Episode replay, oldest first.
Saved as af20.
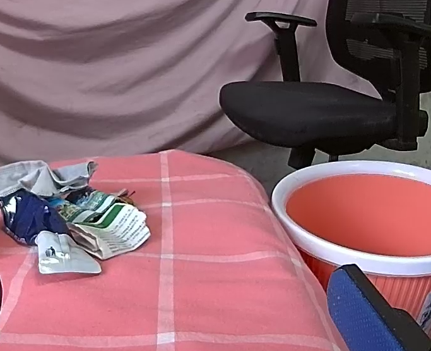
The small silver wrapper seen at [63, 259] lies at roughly 24.8 centimetres from the camera.
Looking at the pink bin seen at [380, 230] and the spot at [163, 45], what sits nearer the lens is the pink bin seen at [380, 230].
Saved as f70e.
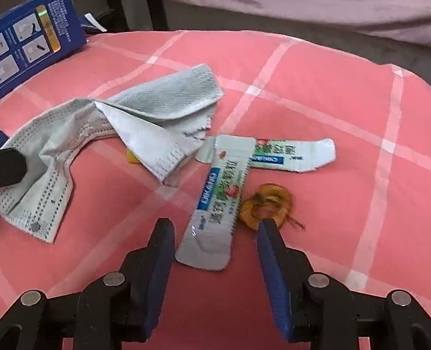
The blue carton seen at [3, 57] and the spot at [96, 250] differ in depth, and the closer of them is the spot at [96, 250].
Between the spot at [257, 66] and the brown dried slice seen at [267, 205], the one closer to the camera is the brown dried slice seen at [267, 205].
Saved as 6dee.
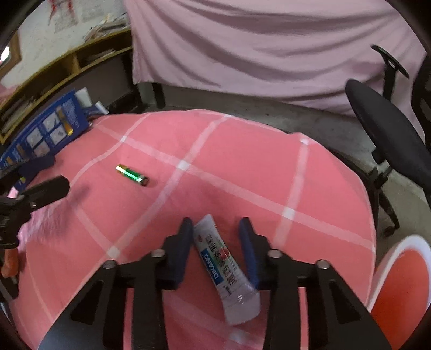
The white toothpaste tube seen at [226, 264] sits 9.1 centimetres from the camera.
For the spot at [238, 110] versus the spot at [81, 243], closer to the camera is the spot at [81, 243].
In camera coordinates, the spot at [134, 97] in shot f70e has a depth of 15.2 centimetres.
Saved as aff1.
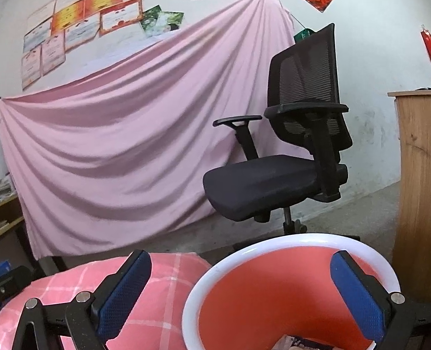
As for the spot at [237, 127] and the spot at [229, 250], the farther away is the spot at [229, 250].
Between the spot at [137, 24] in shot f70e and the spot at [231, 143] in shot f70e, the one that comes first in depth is the spot at [231, 143] in shot f70e.
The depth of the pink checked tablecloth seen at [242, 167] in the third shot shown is 15.4 centimetres.
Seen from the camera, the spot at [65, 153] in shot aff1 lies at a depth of 96.5 centimetres.
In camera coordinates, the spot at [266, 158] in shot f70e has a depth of 16.0 centimetres.
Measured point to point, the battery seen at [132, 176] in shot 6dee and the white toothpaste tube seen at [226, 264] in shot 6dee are 11.5 centimetres apart.
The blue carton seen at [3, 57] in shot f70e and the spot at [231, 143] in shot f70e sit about 23.9 centimetres from each other.
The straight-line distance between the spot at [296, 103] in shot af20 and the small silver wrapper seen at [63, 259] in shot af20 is 69.0 centimetres.
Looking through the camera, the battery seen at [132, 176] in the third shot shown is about 14.5 centimetres away.
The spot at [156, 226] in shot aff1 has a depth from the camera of 107.9 centimetres.
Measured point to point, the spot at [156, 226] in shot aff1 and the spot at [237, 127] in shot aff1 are 64.3 centimetres apart.
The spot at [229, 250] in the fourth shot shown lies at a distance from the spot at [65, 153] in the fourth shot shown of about 108.1 centimetres.
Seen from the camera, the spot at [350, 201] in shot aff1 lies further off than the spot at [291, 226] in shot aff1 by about 48.5 centimetres.
